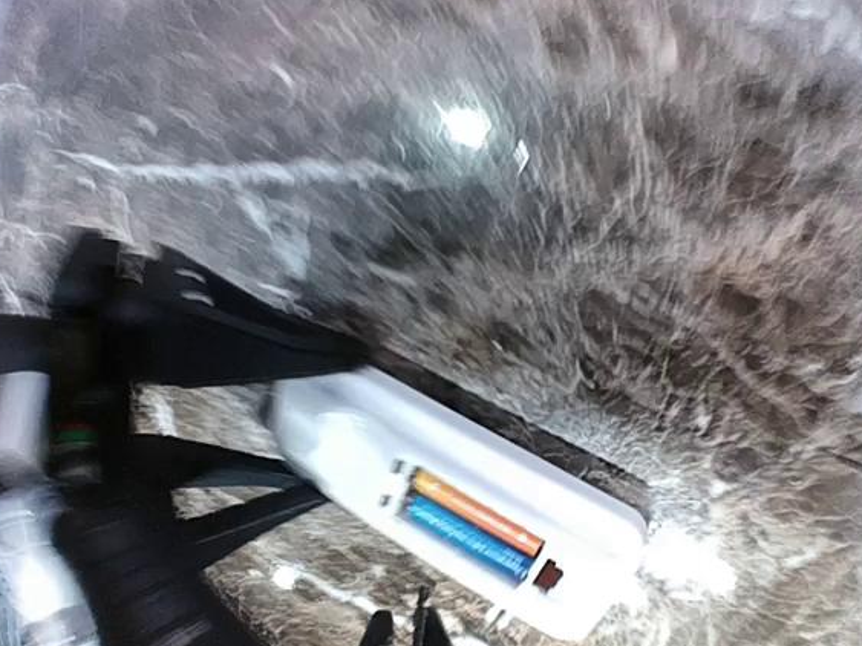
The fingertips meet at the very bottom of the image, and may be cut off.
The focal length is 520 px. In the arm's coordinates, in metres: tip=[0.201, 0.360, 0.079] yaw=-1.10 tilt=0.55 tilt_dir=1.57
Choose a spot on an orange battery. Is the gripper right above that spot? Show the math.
Orange battery: pixel (424, 484)
Going straight down, the gripper lands at: (504, 508)
Error right in the image ~ -0.025 m
Error up in the image ~ 0.003 m
Image right, in the arm's axes = (cos(yaw), sin(yaw)) = (cos(-1.10), sin(-1.10)) = (0.454, -0.891)
Image up, in the arm's axes = (-sin(yaw), cos(yaw)) = (0.891, 0.454)
Move = error right * image right + error up * image up = -0.025 * (0.454, -0.891) + 0.003 * (0.891, 0.454) = (-0.009, 0.024) m
Target = tip + move = (0.201, 0.360) + (-0.009, 0.024) = (0.192, 0.384) m
Distance to move = sqrt((-0.009)**2 + 0.024**2) = 0.026 m
Lined up (within 0.02 m)? 0.026 >= 0.02, so no
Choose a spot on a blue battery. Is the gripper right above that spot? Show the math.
Blue battery: pixel (444, 524)
Going straight down, the gripper lands at: (504, 508)
Error right in the image ~ -0.019 m
Error up in the image ~ -0.009 m
Image right, in the arm's axes = (cos(yaw), sin(yaw)) = (cos(-1.10), sin(-1.10)) = (0.454, -0.891)
Image up, in the arm's axes = (-sin(yaw), cos(yaw)) = (0.891, 0.454)
Move = error right * image right + error up * image up = -0.019 * (0.454, -0.891) + (-0.009) * (0.891, 0.454) = (-0.017, 0.013) m
Target = tip + move = (0.201, 0.360) + (-0.017, 0.013) = (0.184, 0.373) m
Distance to move = sqrt((-0.017)**2 + 0.013**2) = 0.021 m
Lined up (within 0.02 m)? 0.021 >= 0.02, so no
